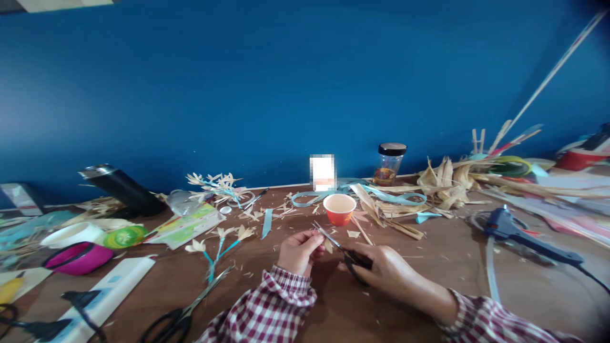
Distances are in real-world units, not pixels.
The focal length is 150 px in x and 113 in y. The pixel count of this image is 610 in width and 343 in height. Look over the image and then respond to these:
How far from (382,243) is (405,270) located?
0.112 metres

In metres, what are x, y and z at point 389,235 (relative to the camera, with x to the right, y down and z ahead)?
(0.185, 0.191, 0.340)

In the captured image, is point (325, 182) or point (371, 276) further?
point (325, 182)

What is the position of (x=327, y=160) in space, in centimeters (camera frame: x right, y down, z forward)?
(6.4, -5.1, 48.5)

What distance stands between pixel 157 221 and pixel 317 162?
55.6cm

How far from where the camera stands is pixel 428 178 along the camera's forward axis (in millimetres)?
499

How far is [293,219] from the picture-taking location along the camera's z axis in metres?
0.407

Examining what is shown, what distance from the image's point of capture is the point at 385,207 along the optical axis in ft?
1.371

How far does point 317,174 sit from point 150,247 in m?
0.495

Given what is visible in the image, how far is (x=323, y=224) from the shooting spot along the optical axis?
15.28 inches

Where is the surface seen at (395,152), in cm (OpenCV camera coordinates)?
(24.2, -7.3, 41.0)

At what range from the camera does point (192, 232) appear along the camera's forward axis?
38.4cm

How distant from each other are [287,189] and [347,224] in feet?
0.833

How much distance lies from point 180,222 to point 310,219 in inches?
14.37

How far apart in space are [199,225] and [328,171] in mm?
418

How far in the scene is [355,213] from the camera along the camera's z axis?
1.325ft

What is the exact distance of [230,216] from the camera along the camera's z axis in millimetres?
437

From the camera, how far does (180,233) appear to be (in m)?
0.384

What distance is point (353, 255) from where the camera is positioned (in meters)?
0.270
